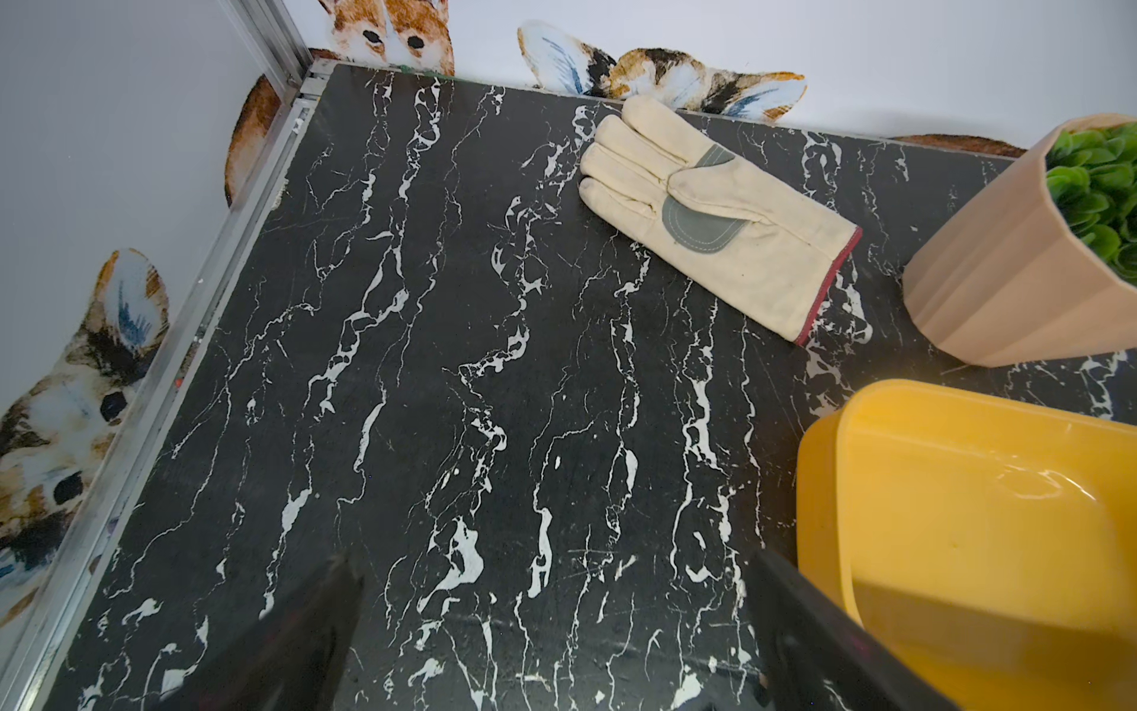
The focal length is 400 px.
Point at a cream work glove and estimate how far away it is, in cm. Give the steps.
Location: (689, 198)
Opposite edges: (595, 141), (828, 287)
Span in pixels = √((828 − 595)² + (287 − 141)²) = 275 px
Actual span ≈ 24.0 cm
Distance = focal length × actual span / span in pixels = 400 × 24.0 / 275 = 34.9 cm
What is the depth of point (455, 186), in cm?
37.1
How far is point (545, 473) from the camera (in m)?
0.288
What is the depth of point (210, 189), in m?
0.387
